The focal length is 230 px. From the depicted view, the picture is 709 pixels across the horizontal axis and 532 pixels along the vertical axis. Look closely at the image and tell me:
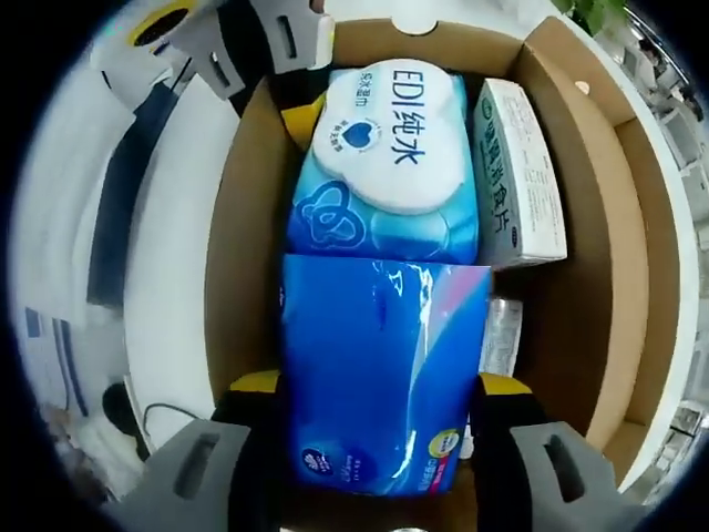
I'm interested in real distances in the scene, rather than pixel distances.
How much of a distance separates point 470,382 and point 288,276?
0.301ft

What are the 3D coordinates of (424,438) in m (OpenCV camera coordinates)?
(0.024, 0.074, 0.082)

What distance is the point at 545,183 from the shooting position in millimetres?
83

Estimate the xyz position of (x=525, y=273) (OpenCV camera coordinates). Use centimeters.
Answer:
(9.1, 0.2, 11.7)

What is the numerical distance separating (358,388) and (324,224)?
0.239ft

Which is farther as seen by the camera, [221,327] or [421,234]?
[421,234]

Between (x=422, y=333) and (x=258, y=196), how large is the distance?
0.310ft

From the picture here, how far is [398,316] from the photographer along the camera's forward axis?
0.292 feet

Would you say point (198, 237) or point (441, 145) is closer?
point (441, 145)

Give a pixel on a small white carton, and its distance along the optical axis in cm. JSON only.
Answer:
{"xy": [521, 177], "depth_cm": 8.5}

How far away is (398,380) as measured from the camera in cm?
8.5

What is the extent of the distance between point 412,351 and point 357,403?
0.105 feet

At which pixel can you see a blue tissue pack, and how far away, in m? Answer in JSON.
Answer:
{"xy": [381, 372], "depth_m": 0.086}

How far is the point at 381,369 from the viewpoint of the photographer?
0.086m

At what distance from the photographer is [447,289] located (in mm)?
91

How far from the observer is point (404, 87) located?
100 mm

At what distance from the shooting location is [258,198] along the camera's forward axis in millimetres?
98

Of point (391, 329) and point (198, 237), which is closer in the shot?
point (391, 329)

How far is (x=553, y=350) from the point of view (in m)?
0.086

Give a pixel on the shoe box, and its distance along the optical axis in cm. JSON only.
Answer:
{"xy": [238, 277], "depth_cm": 8.7}
